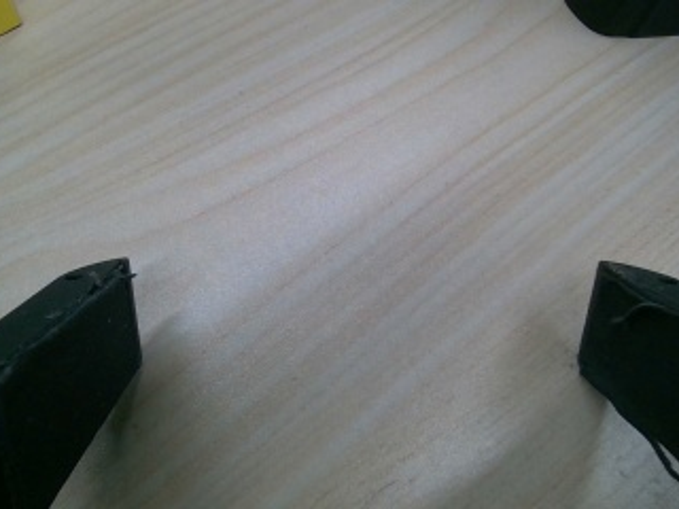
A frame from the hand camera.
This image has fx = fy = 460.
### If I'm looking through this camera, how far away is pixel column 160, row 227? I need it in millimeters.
109mm

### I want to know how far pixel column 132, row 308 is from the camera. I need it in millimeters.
80mm

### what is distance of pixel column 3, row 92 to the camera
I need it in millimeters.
126mm

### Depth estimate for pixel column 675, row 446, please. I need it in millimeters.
69mm

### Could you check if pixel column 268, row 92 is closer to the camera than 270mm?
Yes

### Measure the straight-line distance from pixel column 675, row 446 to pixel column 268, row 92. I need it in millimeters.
117mm

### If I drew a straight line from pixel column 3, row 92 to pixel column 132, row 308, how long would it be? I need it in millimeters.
94mm

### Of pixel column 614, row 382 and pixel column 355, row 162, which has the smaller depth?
Pixel column 614, row 382

